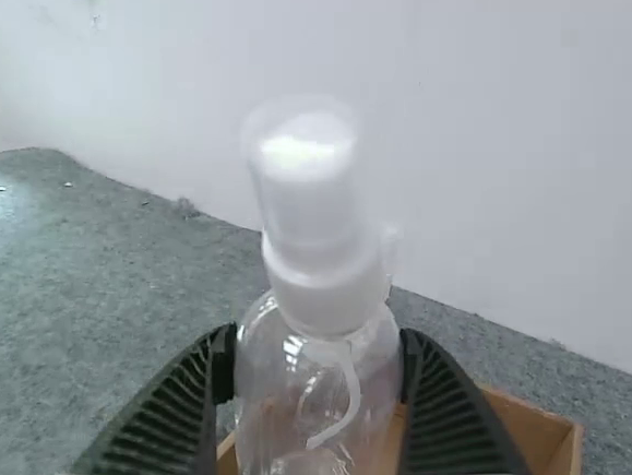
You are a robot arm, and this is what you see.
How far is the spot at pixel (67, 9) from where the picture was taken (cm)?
57.5 centimetres.
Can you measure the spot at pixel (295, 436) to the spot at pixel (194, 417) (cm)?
3.2 centimetres.
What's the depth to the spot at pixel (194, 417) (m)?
0.089 metres.
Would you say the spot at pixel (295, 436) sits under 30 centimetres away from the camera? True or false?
True.
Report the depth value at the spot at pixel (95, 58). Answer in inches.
22.9 inches.
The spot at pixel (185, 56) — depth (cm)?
51.8 centimetres.
